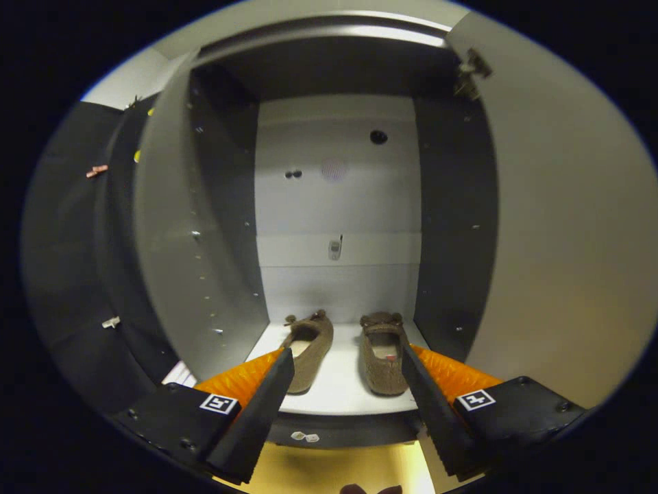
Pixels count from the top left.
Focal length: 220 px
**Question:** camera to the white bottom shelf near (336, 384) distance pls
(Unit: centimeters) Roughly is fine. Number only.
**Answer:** 28

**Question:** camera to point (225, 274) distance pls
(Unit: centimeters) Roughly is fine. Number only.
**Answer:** 33

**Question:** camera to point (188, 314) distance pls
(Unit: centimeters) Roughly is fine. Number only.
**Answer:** 22

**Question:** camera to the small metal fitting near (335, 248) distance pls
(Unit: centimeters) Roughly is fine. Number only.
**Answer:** 44

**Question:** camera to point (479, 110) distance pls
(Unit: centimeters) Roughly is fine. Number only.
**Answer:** 16

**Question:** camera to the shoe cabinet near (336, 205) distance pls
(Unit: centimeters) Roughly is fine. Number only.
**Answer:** 43

